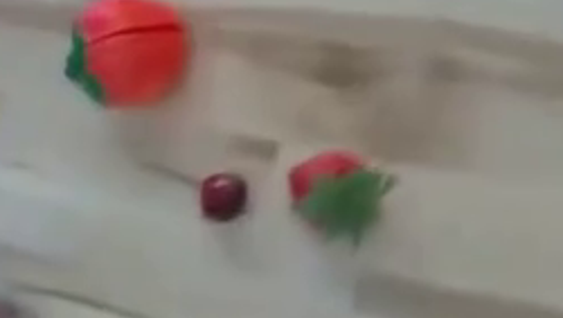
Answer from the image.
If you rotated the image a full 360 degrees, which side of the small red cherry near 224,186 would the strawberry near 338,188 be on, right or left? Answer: right
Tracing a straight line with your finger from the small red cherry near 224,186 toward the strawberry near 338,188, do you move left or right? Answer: right
